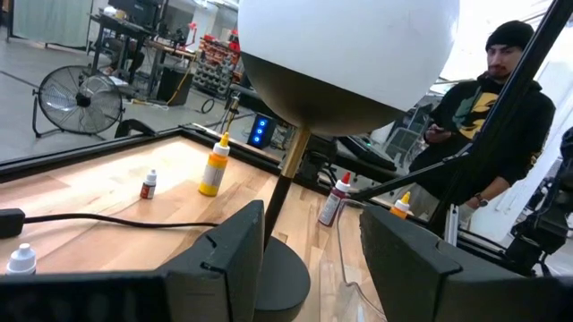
Find the depth of point (488, 23). No need to be exact. Don't use digits.
Three hundred nine centimetres.
Find the depth of point (158, 236). No need to be exact. Don't use digits.
Forty-one centimetres.
Find the depth of point (406, 27). No need to be exact. Don't use digits.
Twenty-three centimetres.
Find the depth of point (38, 146). No need to be exact. Don't use digits.
One hundred ninety-three centimetres.
Find the depth of point (54, 21). No need to be exact. Don't use digits.
Three hundred eighty-six centimetres.
Find the depth of point (340, 228). No need to be exact. Don't use digits.
Sixty-three centimetres.
what depth is point (242, 259) at
No need to be exact. Don't use digits.
Seven centimetres.
Length of the straight line joining point (54, 21) and point (158, 236)? No need to be exact. Don't use digits.
Four hundred ninety-nine centimetres.
